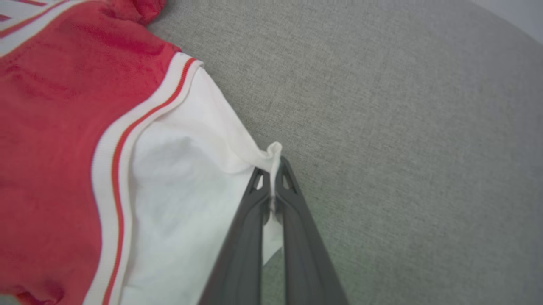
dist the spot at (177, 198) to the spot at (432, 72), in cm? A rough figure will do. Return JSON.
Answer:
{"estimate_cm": 22}
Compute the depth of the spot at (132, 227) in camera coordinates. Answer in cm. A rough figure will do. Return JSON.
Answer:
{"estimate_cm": 12}
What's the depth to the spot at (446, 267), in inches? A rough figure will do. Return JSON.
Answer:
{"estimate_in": 5}
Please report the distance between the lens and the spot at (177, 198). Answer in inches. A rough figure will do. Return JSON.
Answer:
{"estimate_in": 5}
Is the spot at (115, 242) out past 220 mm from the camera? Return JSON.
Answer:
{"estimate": false}
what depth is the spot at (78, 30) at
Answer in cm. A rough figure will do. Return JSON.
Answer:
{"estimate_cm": 13}
